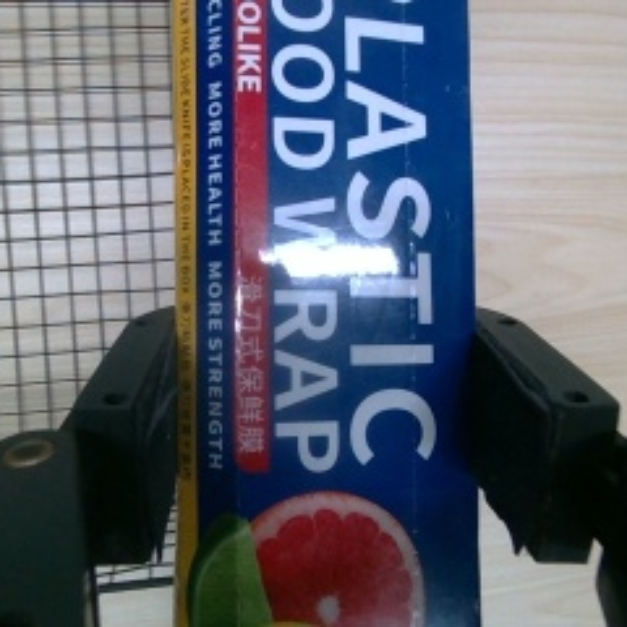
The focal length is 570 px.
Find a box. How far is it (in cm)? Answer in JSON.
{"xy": [330, 495], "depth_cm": 8.5}
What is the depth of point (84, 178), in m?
0.252
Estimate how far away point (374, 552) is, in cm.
8.5
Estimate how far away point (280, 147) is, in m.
0.088
